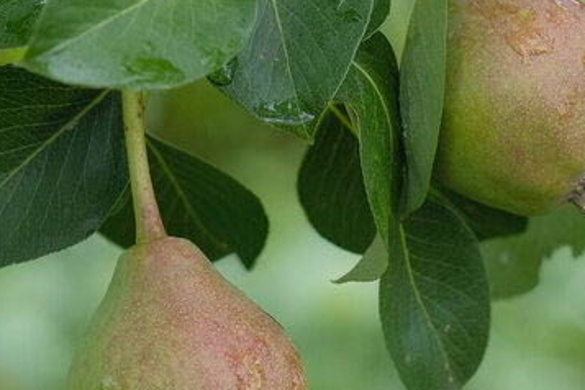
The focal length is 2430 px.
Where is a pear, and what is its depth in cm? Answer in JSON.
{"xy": [184, 387], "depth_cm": 49.7}
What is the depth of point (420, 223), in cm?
55.9
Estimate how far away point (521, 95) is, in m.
0.535
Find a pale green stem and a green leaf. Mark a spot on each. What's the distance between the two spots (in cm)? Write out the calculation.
Pale green stem: pixel (140, 167), depth ≈ 53.9 cm
Green leaf: pixel (425, 76), depth ≈ 52.5 cm
Gap across the image ≈ 6.6 cm
Depth gap = 53.9 - 52.5 = 1.4 cm
Straight-line distance = sqrt(gap across the image^2 + depth gap^2) = sqrt(6.6^2 + 1.4^2) = 6.7 cm
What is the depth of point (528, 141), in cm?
53.2
